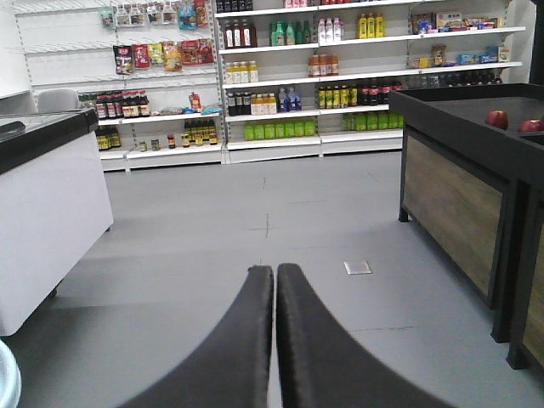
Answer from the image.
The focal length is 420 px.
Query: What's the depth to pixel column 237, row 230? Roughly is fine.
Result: It's roughly 2.5 m from the lens.
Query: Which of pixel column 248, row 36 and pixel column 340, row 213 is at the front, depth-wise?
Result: Pixel column 340, row 213 is closer to the camera.
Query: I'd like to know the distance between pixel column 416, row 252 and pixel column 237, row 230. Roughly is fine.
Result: I get 1.0 m.
